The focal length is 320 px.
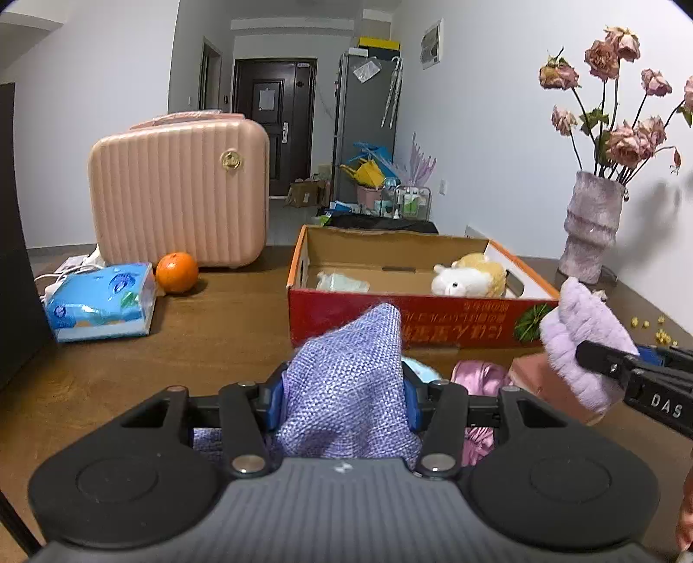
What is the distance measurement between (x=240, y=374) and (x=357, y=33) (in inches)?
168.11

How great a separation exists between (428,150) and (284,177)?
294.8 cm

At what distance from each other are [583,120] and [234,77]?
15.375 ft

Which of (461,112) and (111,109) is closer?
(461,112)

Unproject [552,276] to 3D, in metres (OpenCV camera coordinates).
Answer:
(0.448, -0.030, 0.597)

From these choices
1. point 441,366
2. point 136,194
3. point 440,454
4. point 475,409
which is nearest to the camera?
point 440,454

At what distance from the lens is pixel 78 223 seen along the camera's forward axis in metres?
2.253

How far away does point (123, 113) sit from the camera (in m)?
1.914

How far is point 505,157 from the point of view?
3.903 feet

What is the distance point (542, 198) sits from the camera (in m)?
0.984

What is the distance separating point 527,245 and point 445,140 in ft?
3.316

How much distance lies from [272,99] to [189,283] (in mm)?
4508

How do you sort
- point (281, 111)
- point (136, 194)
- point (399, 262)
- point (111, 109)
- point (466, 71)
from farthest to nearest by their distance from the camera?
point (281, 111) > point (111, 109) > point (466, 71) > point (399, 262) > point (136, 194)

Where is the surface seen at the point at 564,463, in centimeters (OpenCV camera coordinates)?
(4.7, 3.7, 5.0)

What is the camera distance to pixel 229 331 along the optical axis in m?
0.356

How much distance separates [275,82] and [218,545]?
4911 mm

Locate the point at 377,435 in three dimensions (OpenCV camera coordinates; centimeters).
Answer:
(1.2, 5.4, 11.2)

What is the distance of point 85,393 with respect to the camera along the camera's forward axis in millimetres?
232

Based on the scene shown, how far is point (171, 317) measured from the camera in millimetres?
370

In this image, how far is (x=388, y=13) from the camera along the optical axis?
2.577m

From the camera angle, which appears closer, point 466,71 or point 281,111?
point 466,71

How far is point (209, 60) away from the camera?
2894 millimetres

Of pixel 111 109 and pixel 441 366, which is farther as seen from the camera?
pixel 111 109
